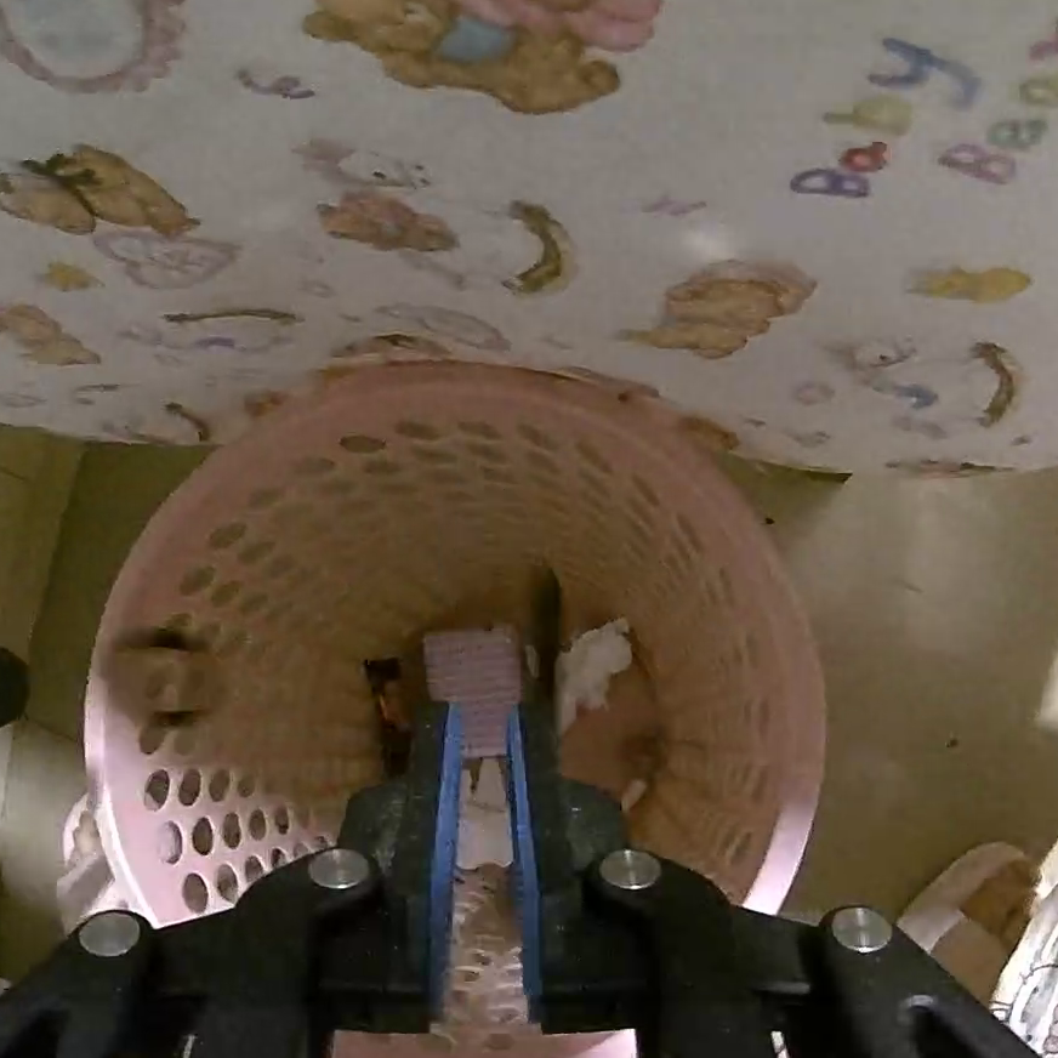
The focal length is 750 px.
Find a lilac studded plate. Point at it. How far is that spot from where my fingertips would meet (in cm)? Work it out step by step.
Where the fingertips would meet: pixel (488, 736), depth: about 12.9 cm
Lilac studded plate: pixel (471, 680), depth: about 40.4 cm
Forward = object depth - fingertip depth = 40.4 - 12.9 = 27.5 cm
Right of the fingertips: about -0.7 cm
Down from the fingertips: about 4.5 cm
Straight-line distance = sqrt(forward^2 + right^2 + down^2) = sqrt(27.5^2 + (-0.7)^2 + 4.5^2) = 27.9 cm
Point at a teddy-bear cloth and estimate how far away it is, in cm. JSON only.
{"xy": [545, 140], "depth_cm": 7.5}
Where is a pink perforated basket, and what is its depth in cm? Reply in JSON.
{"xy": [265, 564], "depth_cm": 29.4}
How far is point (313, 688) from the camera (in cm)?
35.9
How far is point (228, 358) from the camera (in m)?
0.190
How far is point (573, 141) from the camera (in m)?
0.074
